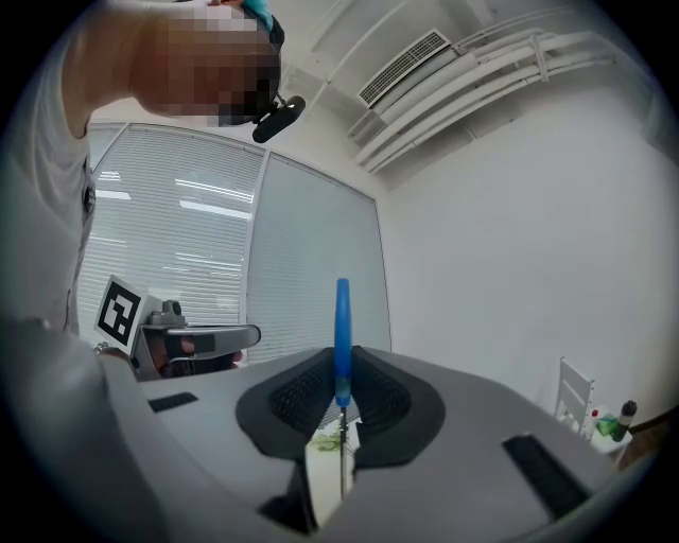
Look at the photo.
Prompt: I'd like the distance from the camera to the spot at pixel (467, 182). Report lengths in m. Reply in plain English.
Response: The spot at pixel (467, 182) appears at a camera distance of 1.067 m.

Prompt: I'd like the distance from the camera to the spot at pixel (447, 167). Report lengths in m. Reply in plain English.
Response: The spot at pixel (447, 167) appears at a camera distance of 1.220 m.

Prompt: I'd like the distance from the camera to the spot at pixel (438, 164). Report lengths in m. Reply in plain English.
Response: The spot at pixel (438, 164) appears at a camera distance of 1.297 m.

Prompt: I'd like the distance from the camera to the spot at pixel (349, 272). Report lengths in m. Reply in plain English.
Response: The spot at pixel (349, 272) appears at a camera distance of 1.181 m.

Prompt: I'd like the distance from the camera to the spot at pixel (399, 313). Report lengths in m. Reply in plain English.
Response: The spot at pixel (399, 313) appears at a camera distance of 1.422 m.

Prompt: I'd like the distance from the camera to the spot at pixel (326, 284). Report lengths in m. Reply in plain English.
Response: The spot at pixel (326, 284) appears at a camera distance of 1.029 m.

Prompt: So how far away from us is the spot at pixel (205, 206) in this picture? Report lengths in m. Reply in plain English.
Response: The depth of the spot at pixel (205, 206) is 0.664 m.

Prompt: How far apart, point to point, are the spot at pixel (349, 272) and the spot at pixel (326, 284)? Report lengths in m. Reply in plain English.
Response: The distance separating the spot at pixel (349, 272) and the spot at pixel (326, 284) is roughly 0.235 m.

